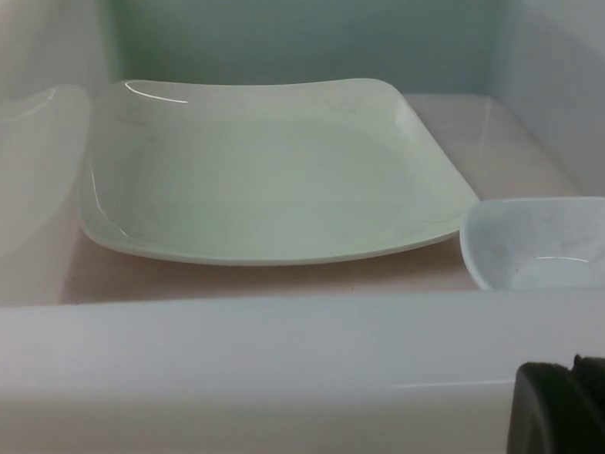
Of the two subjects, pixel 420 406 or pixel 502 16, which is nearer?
pixel 420 406

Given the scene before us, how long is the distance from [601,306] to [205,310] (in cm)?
8.7

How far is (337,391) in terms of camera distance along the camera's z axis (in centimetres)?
13.6

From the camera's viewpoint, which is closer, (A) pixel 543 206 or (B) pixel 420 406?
(B) pixel 420 406

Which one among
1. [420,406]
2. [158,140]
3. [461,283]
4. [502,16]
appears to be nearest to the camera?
[420,406]

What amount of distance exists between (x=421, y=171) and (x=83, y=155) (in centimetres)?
22.4

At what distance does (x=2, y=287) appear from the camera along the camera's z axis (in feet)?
0.971

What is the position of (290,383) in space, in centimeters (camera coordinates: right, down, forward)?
(-0.2, 3.1, 13.7)

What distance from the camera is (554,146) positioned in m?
0.521

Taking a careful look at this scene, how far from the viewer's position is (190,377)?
0.138m

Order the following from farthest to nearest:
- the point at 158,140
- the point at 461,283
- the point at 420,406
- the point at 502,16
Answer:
the point at 502,16, the point at 158,140, the point at 461,283, the point at 420,406

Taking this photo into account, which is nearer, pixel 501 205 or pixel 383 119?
pixel 501 205

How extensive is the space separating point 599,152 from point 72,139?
1.107 ft

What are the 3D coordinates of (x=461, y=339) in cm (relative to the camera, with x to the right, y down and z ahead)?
(3.3, 2.4, 14.5)

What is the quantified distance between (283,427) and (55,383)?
45 millimetres

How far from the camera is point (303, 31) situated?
0.590m

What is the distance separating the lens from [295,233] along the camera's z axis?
0.419 meters

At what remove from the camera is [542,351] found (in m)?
0.142

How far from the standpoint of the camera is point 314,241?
1.349ft

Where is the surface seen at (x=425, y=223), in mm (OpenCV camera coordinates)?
(75, -2, 425)

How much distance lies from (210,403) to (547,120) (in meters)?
0.459

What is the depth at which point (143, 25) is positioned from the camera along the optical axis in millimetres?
581
